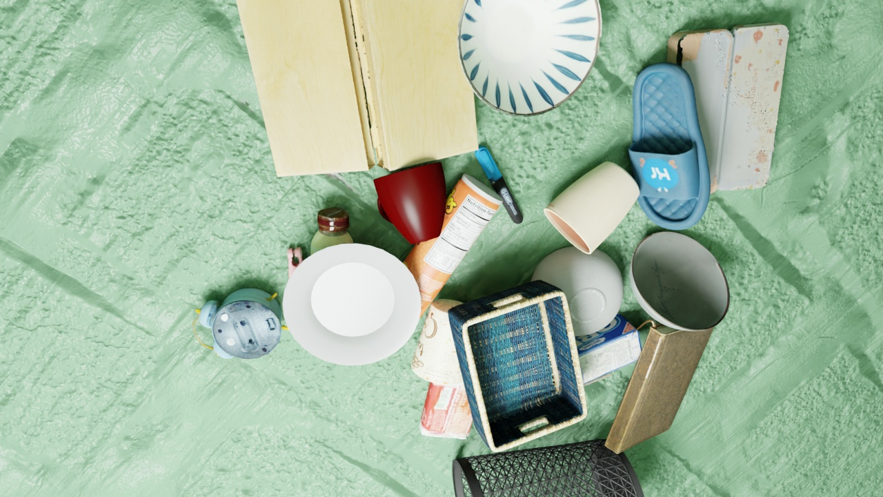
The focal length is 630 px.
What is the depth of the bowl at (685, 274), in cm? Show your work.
Endpoints: (680, 233), (680, 330)
True size ≈ 13.6 cm
Apparent size = 330 - 233 = 97 px
Depth = focal length · true size / apparent size = 630 · 13.6 / 97 = 88.3 cm
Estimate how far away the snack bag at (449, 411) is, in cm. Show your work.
Endpoints: (445, 385), (445, 437)
True size ≈ 7.8 cm
Apparent size = 437 - 385 = 52 px
Depth = focal length · true size / apparent size = 630 · 7.8 / 52 = 94.5 cm
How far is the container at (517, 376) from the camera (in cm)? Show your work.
Endpoints: (503, 291), (539, 437)
True size ≈ 19.8 cm
Apparent size = √((539 - 503)² + (437 - 291)²) = 150 px
Depth = focal length · true size / apparent size = 630 · 19.8 / 150 = 83.2 cm
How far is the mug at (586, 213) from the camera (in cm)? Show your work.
Endpoints: (562, 236), (627, 172)
True size ≈ 12.1 cm
Apparent size = √((627 - 562)² + (236 - 172)²) = 91 px
Depth = focal length · true size / apparent size = 630 · 12.1 / 91 = 83.8 cm
